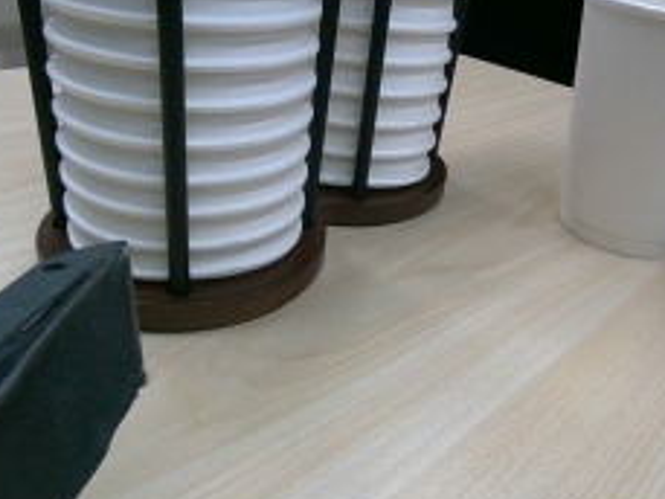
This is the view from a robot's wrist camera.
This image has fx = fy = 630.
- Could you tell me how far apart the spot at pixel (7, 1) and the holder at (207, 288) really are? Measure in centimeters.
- 167.2 centimeters
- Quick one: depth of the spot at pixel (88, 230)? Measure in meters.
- 0.215 meters
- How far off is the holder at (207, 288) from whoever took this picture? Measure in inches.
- 8.3 inches
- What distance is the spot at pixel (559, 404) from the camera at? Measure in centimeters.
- 19.2 centimeters
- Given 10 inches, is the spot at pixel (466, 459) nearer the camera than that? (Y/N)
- Y
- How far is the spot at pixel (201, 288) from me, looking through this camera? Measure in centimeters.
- 21.1 centimeters
